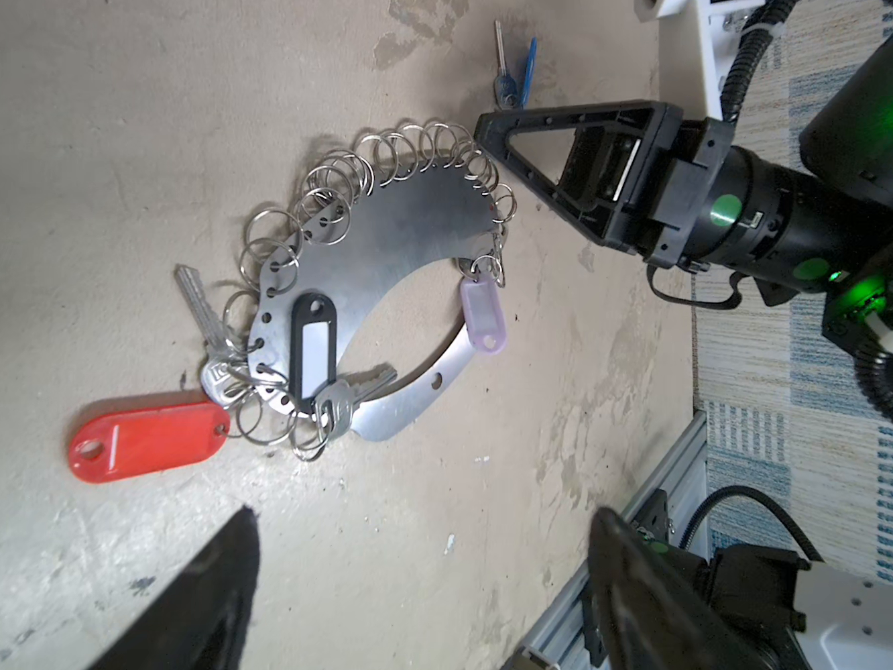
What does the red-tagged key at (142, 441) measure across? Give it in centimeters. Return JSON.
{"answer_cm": 2.1}
